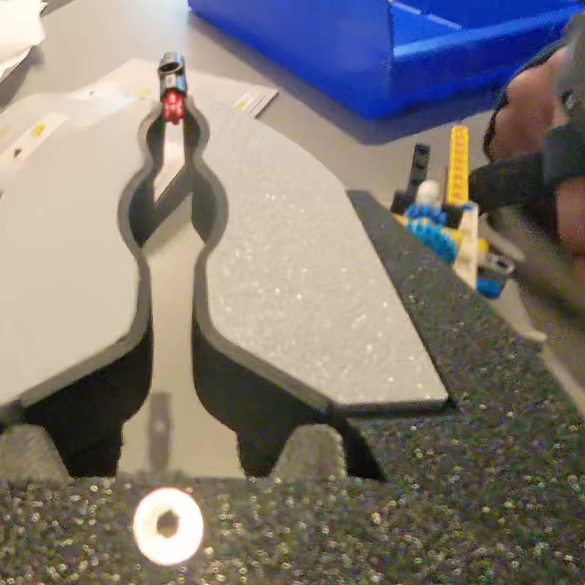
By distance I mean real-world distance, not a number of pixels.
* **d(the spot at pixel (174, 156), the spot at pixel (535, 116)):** 0.168 meters
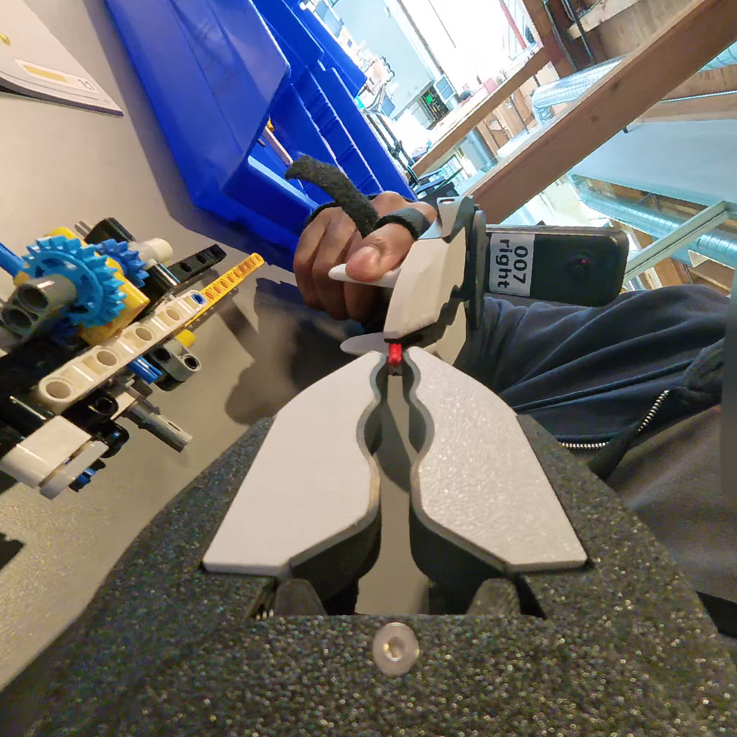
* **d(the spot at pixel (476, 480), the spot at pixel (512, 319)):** 0.398 meters
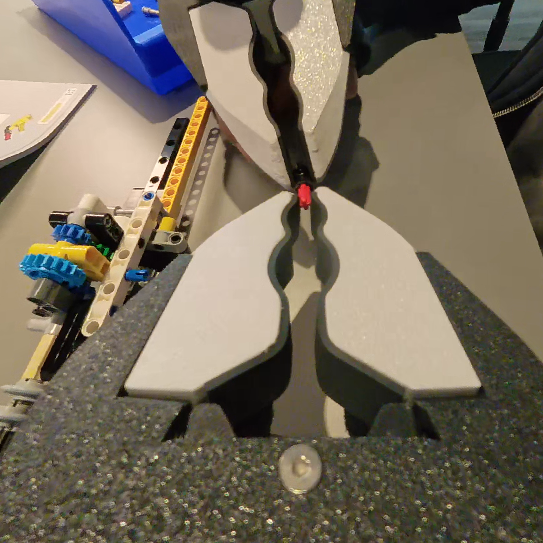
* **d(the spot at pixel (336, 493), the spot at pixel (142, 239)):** 0.145 meters
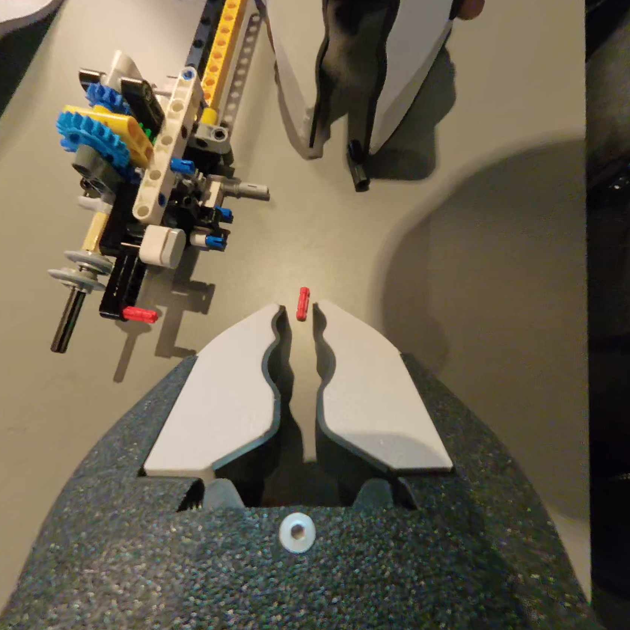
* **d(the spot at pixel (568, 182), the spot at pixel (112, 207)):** 0.219 meters
